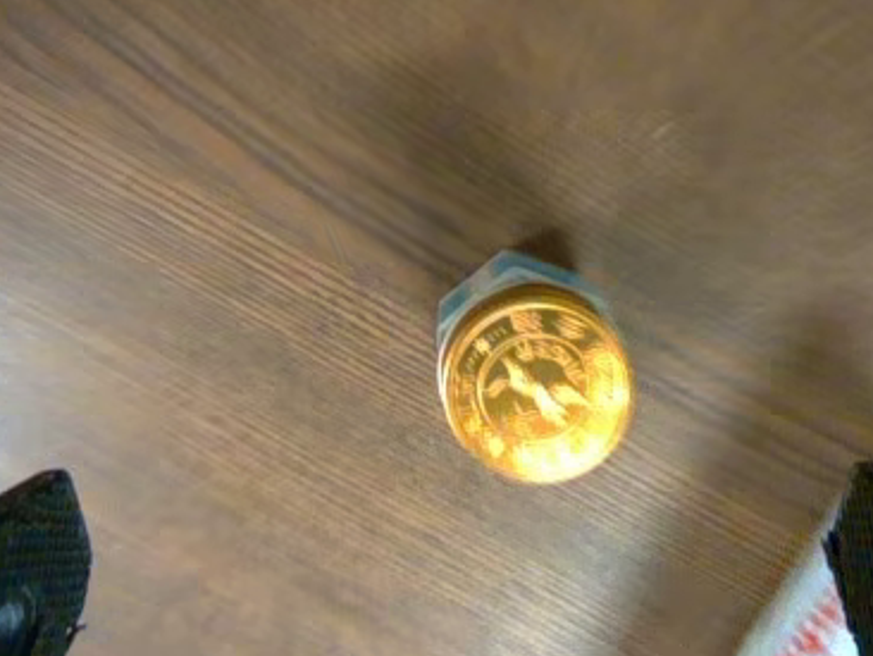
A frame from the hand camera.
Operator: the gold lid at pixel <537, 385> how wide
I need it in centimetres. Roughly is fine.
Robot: 4 cm
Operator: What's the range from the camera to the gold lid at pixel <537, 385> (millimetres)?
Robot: 156 mm
